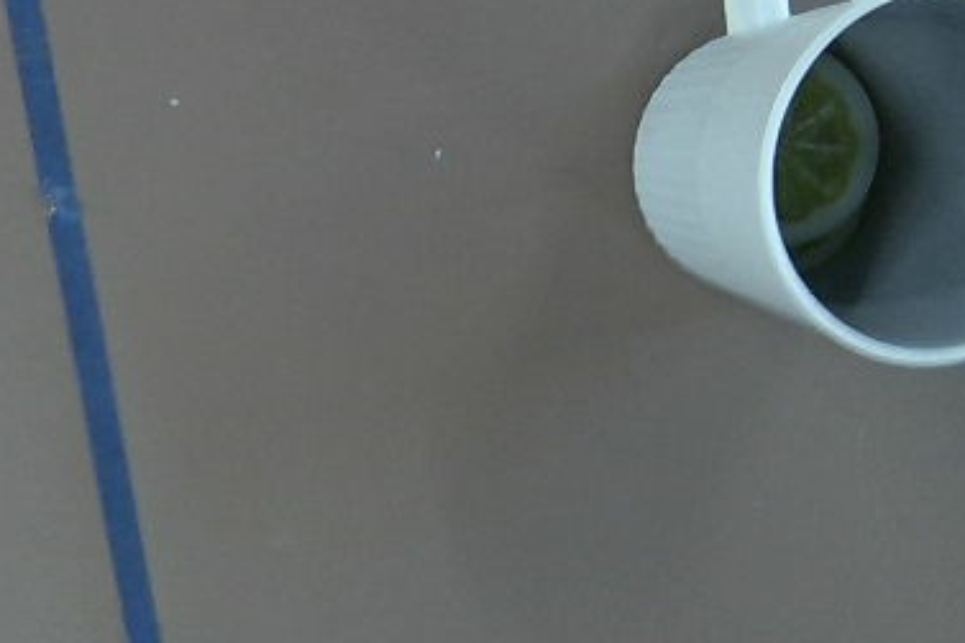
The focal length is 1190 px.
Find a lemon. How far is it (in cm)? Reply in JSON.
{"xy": [830, 129], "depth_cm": 34.2}
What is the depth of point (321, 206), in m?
0.35
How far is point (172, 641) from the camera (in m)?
0.36
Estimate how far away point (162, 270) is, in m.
0.35
